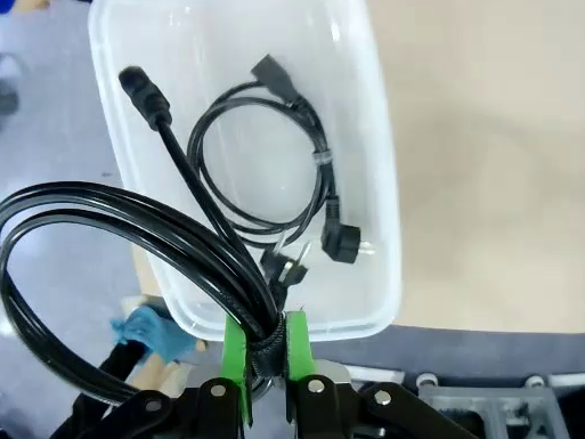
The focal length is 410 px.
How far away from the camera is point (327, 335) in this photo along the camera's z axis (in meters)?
0.34

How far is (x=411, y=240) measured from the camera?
1.389 feet

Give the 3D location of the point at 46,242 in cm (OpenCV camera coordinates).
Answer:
(-115.1, 10.0, 169.5)

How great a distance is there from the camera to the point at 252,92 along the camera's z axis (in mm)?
384

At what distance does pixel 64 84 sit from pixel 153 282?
1274 millimetres

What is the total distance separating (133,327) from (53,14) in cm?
131.4

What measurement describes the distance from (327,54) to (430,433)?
0.34 metres

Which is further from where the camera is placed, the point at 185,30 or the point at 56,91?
the point at 56,91

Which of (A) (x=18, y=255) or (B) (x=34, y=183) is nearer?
(B) (x=34, y=183)

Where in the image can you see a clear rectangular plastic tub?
(389, 204)

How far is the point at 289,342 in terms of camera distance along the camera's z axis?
0.418 feet

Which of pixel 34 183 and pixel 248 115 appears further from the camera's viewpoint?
pixel 34 183

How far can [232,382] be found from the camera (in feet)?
0.35

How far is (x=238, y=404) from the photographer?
98 mm

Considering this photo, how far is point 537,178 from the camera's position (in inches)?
14.70

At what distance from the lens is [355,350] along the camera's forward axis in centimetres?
156.7

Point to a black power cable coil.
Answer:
(191, 251)

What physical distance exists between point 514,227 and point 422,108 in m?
0.16

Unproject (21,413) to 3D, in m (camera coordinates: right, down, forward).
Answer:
(-2.072, 1.486, 2.432)
